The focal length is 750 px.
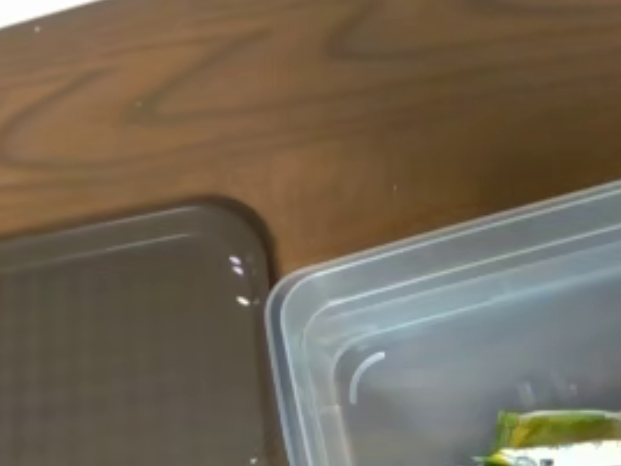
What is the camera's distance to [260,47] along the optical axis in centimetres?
49.2

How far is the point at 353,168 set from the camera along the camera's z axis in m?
0.45

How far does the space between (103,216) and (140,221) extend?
29 mm

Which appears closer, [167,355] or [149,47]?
[167,355]

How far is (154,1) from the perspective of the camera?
1.720 ft

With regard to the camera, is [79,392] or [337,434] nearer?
[337,434]

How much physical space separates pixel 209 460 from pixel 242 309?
8.4cm

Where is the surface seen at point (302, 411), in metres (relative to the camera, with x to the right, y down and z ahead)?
(-0.004, 0.081, 0.343)

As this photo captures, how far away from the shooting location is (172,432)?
0.40 metres

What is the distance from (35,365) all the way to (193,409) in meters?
0.10

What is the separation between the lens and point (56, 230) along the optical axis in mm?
466

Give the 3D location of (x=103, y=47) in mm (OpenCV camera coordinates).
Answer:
(-146, -129, 516)

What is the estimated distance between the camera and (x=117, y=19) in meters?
0.52

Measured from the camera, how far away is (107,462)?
403mm

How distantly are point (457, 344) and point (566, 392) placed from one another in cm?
5.6

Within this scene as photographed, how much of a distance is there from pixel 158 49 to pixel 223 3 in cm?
5.4

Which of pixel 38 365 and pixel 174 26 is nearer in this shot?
pixel 38 365

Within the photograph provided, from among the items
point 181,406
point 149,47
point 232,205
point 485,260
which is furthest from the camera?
point 149,47

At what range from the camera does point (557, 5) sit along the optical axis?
462 millimetres

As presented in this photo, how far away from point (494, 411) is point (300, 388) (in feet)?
0.34

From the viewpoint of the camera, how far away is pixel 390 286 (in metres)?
0.37

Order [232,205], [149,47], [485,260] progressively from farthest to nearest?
[149,47] → [232,205] → [485,260]

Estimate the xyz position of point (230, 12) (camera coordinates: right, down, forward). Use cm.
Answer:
(-5.5, -14.9, 50.7)
